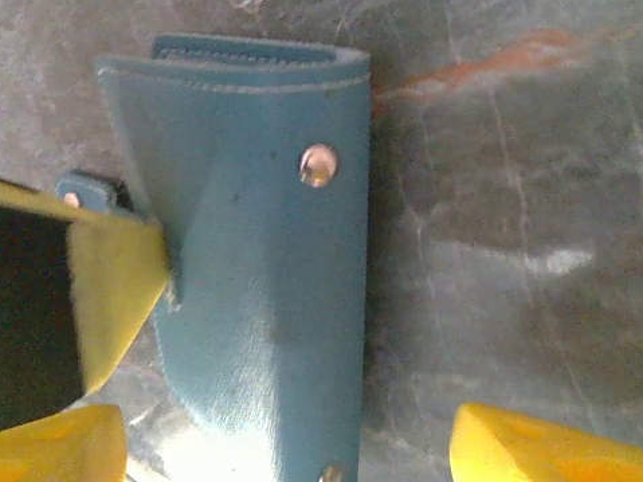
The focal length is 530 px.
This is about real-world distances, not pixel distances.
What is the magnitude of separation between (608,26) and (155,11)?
3.85 inches

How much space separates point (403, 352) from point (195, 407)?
0.06 meters

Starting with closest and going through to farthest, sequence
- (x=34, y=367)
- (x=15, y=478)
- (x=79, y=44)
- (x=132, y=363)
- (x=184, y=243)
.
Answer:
(x=15, y=478), (x=34, y=367), (x=184, y=243), (x=79, y=44), (x=132, y=363)

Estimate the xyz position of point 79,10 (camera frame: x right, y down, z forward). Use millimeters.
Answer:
(-68, -65, 140)

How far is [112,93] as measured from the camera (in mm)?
119

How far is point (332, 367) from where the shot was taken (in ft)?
0.35

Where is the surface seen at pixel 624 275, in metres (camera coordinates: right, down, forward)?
(0.049, 0.006, 0.088)

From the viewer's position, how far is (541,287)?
0.10 metres

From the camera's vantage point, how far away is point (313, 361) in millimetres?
104

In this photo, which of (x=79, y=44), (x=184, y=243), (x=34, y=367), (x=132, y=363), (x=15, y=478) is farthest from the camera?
(x=132, y=363)

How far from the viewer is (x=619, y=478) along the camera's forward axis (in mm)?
74

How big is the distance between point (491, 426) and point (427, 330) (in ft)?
0.11

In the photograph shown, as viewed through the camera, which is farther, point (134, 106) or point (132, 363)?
point (132, 363)

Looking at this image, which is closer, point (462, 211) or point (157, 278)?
point (462, 211)

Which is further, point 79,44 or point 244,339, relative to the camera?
point 79,44

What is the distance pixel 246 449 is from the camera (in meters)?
0.12

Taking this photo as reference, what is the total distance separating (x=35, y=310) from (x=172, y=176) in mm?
38

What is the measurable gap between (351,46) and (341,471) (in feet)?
0.30

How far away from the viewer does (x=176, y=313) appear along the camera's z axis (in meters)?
0.13

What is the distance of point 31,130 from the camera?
18.2cm

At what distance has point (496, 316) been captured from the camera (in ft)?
0.34

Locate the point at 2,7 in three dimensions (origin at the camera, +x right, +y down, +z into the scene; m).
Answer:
(-0.104, -0.076, 0.162)
